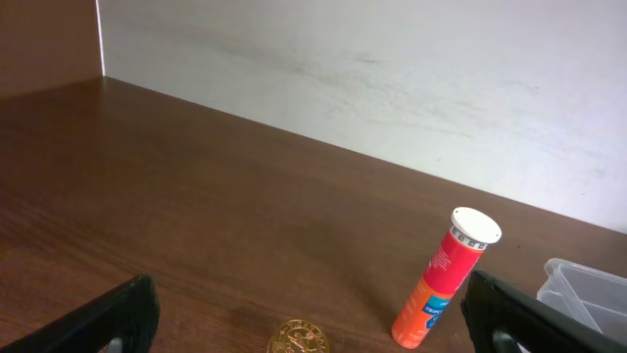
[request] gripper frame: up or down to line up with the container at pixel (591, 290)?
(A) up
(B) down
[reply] (B)
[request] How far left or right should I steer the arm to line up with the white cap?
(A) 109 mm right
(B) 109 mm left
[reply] (A)
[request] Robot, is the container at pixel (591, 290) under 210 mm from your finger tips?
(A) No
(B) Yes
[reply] (A)
